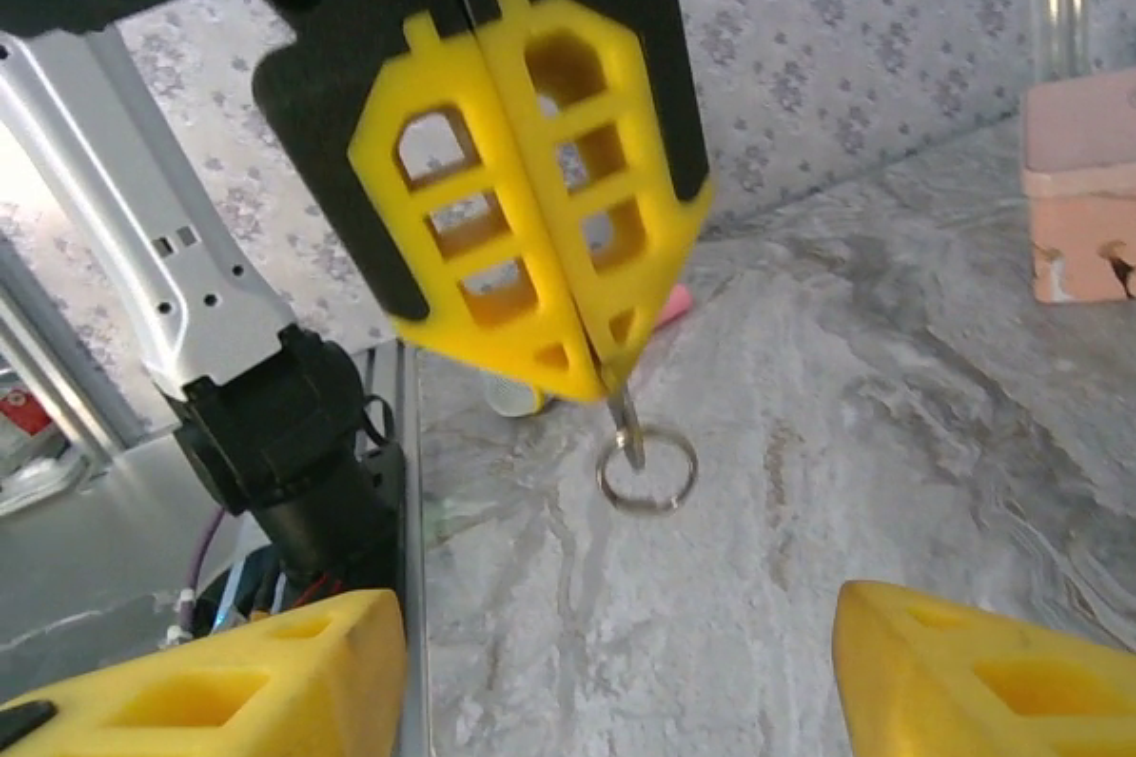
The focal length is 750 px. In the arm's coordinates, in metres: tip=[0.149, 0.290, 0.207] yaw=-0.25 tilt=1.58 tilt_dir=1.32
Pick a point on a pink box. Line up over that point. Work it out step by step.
Pink box: at (1117, 145)
Where the gripper would land: below the picture
Gap right in the picture: about 0.262 m
Gap up in the picture: about 0.343 m
Picture right, in the arm's axes = (cos(yaw), sin(yaw)) = (cos(-0.25), sin(-0.25)) = (0.969, -0.247)
Picture up, in the arm's axes = (-sin(yaw), cos(yaw)) = (0.247, 0.969)
Move = gap right * picture right + gap up * picture up = 0.262 * (0.969, -0.247) + 0.343 * (0.247, 0.969) = (0.339, 0.268) m
Target = tip + move = (0.149, 0.290) + (0.339, 0.268) = (0.488, 0.558) m
Distance to move = sqrt(0.339^2 + 0.268^2) = 0.432 m
Already lined up (within 0.02 m)? 0.432 >= 0.02, so no
